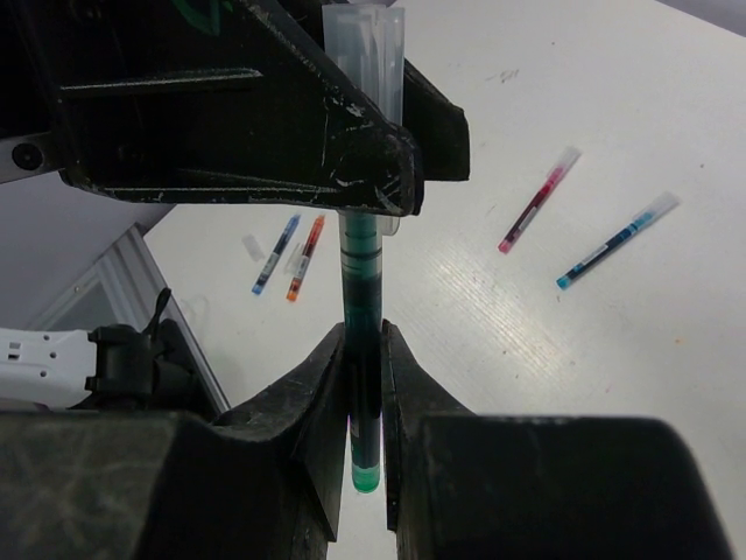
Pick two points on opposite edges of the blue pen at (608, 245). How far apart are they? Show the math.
Actual size ~ 14.4 cm
Endpoints: (558, 283), (674, 196)
Apparent size = sqrt((674 - 558)**2 + (283 - 196)**2) = 145 px
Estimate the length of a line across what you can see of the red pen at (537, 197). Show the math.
Actual size ~ 14.4 cm
Endpoints: (499, 250), (575, 148)
Apparent size = sqrt((575 - 499)**2 + (250 - 148)**2) = 127 px
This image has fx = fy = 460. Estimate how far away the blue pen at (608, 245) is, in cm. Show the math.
Depth = focal length * actual size / apparent size = 460 * 14.4 / 145 = 45.7 cm
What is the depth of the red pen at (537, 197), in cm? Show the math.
Depth = focal length * actual size / apparent size = 460 * 14.4 / 127 = 52.2 cm
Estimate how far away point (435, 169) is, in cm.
9.2
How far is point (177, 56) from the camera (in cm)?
9.5
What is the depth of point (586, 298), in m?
0.447
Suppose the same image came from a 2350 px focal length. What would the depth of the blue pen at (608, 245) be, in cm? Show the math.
Depth = focal length * actual size / apparent size = 2350 * 14.4 / 145 = 233.4 cm
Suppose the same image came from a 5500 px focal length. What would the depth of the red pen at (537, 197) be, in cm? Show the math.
Depth = focal length * actual size / apparent size = 5500 * 14.4 / 127 = 623.6 cm
